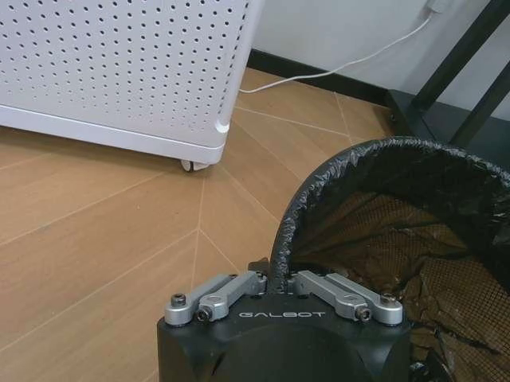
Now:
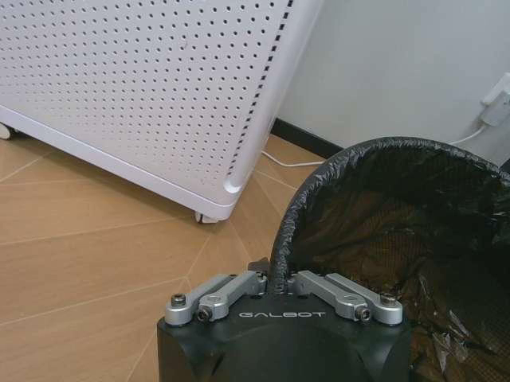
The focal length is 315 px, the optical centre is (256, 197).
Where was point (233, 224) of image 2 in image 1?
[222, 165]
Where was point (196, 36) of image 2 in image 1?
out of view
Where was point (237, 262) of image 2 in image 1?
[239, 200]
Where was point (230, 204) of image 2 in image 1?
[222, 144]
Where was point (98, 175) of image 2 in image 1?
[59, 146]
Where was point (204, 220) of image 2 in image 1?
[195, 168]
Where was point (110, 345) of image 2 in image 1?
[156, 312]
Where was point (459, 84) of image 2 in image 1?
out of view
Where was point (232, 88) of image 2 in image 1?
[213, 13]
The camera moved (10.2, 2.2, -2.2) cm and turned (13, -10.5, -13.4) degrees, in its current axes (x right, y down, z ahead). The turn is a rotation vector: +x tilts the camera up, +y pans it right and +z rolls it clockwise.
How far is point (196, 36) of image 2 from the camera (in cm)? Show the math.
Same point in image 1: out of view, so can't triangulate
Depth by eye: about 42.6 cm
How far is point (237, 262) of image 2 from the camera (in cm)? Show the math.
Same point in image 1: (239, 200)
Lens distortion: small
Without the rotation = (239, 200) rotated by (-13, 10.5, 13.4) degrees = (288, 275)
Shift in x = 288 - 237 = 51 px
Pixels from centre = 288 - 256 = 32 px
Depth = (focal length * move right - pixels from centre * move ahead) / shift = (315 * 10.2 - 32 * (-2.2)) / 51 = (3213 - (-70.4)) / 51 = 3283.4 / 51 = 64.4 cm
